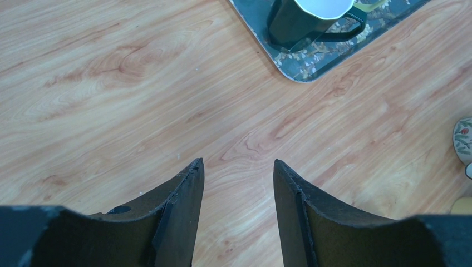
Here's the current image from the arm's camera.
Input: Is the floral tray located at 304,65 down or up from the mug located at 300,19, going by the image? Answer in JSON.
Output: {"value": "down"}
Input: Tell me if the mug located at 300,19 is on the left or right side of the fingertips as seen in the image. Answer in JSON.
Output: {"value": "right"}
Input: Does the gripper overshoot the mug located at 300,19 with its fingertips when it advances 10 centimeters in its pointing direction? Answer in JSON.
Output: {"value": false}
